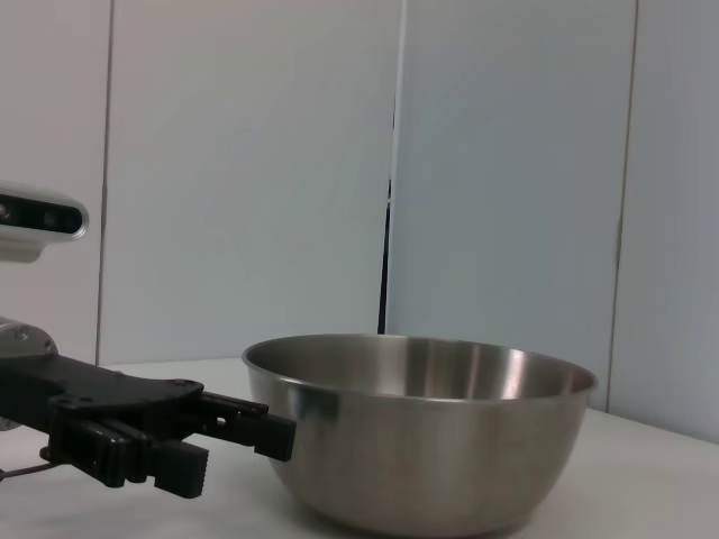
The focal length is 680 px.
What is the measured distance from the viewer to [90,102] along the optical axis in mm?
811

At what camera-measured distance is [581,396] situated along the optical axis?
37.3 cm

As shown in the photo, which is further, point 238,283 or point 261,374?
point 238,283

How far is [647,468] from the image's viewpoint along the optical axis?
55.4cm

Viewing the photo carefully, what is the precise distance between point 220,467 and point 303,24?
60.9cm

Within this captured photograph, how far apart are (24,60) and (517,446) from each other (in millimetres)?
714

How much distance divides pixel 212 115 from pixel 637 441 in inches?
24.26

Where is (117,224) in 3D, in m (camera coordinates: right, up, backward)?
(-0.305, 0.058, -0.837)

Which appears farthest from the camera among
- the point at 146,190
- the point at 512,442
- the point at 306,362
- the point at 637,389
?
the point at 146,190

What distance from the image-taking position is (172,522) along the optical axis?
1.352ft

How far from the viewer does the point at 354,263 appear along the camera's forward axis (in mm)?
972

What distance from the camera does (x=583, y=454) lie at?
57.7cm

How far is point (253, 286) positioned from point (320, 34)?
0.348 meters

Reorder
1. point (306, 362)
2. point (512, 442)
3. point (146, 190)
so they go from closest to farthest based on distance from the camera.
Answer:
point (512, 442), point (306, 362), point (146, 190)

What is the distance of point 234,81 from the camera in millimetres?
872

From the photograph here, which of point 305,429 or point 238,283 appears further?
point 238,283

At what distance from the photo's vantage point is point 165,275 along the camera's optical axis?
0.867 meters

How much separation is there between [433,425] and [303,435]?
73 millimetres

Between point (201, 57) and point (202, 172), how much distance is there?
0.141 m

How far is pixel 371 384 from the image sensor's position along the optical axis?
537mm

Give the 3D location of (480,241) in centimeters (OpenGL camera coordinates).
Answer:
(14.4, 3.7, -86.5)

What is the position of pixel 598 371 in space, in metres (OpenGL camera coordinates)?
(0.250, -0.108, -0.740)

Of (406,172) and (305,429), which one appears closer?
(305,429)
